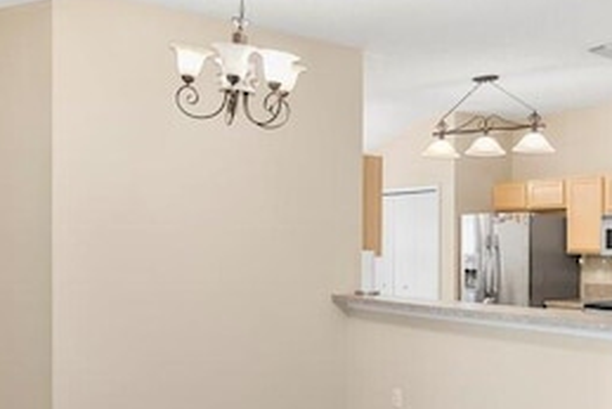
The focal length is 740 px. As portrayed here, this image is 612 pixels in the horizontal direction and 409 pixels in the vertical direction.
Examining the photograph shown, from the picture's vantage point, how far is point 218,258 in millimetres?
4443

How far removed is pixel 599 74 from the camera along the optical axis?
5.64 meters

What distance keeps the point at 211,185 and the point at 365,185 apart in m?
1.26

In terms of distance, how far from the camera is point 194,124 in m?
4.42

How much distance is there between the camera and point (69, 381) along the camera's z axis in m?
3.95

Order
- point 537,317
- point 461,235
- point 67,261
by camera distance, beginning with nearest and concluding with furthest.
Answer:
point 537,317 → point 67,261 → point 461,235

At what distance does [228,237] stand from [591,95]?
3820 mm

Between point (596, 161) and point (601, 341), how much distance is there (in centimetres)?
414

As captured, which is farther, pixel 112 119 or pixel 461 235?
pixel 461 235

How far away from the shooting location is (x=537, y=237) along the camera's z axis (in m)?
6.79

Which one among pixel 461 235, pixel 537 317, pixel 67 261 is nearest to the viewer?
pixel 537 317

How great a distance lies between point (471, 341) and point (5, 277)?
2.45 metres

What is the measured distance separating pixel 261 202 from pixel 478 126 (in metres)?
3.64

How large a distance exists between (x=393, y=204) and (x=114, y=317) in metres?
4.92

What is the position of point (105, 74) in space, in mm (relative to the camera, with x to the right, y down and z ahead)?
(-1016, -659, 4141)

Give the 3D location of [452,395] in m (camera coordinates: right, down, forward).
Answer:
(0.84, 1.09, 4.03)

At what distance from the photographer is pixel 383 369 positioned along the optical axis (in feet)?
15.1

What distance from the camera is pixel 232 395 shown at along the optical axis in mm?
4423

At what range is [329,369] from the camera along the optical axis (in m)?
4.83

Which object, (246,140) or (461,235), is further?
(461,235)

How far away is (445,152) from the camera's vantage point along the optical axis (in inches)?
222

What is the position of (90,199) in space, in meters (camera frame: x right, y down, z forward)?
(-1.09, -0.01, 4.07)
